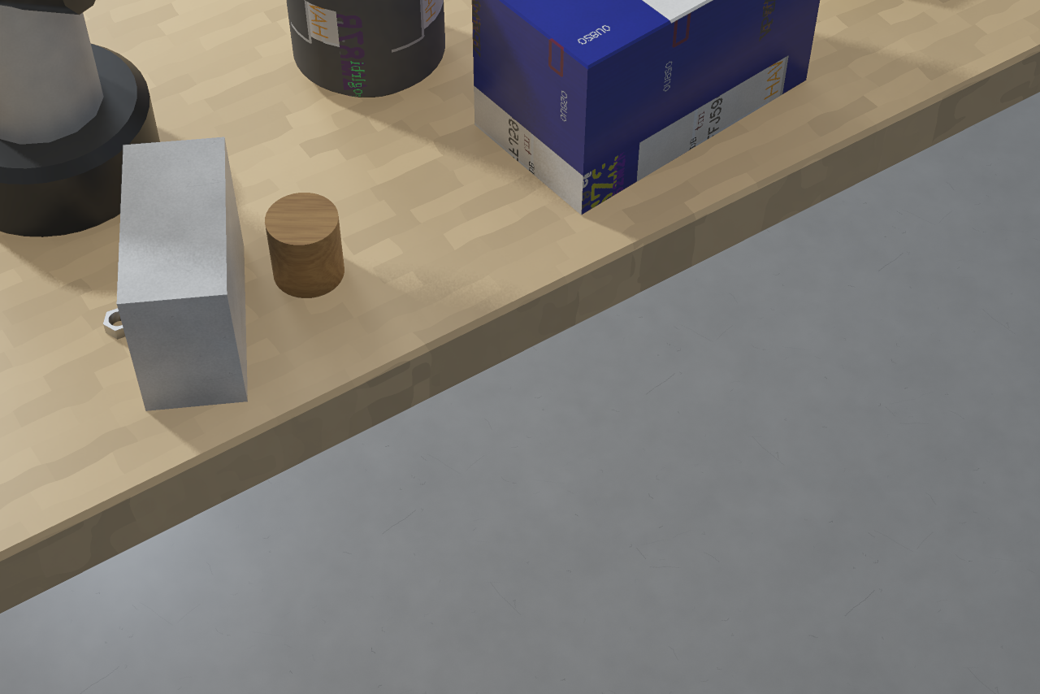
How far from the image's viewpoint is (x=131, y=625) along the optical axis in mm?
1425

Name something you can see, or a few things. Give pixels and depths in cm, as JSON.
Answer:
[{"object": "cylinder", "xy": [305, 245], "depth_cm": 58.7}]

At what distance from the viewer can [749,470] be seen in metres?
1.53

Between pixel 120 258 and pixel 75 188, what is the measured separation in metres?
0.07

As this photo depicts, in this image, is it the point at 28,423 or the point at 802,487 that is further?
the point at 802,487

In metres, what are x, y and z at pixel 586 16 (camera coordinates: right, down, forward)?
(0.023, -0.117, 0.597)

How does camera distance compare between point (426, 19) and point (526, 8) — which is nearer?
point (526, 8)

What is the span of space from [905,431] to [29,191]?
1102mm

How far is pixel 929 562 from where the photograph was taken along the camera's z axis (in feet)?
4.82

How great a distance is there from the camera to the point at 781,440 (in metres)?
1.55

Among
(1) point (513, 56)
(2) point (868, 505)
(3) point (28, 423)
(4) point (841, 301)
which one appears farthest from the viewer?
(4) point (841, 301)

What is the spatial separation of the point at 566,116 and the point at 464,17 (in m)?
0.12

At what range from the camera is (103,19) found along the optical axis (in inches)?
27.88

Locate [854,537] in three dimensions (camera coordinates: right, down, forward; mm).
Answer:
(294, 167, 1485)

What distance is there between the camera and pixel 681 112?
63.6 centimetres

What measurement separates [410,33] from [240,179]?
86 mm

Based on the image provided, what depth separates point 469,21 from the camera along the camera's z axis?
0.71 meters

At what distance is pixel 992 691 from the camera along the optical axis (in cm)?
138.8
